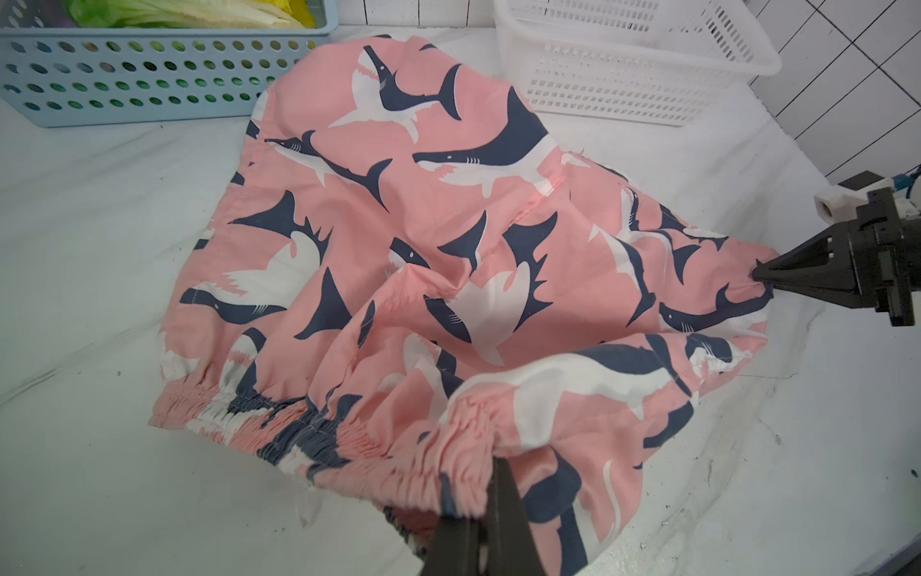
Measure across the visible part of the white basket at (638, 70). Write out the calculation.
True size ≈ 32.8 cm
Edge pixels: (502, 62), (780, 62)
Size in the image = 780 - 502 = 278 px
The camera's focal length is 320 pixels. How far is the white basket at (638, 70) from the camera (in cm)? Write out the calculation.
Distance = focal length · true size / size in the image = 320 · 32.8 / 278 = 37.8 cm
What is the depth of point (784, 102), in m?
0.521
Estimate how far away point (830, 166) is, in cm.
48.9
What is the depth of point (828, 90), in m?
0.476
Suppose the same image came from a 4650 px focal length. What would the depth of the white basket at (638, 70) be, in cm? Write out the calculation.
Distance = focal length · true size / size in the image = 4650 · 32.8 / 278 = 548.6 cm
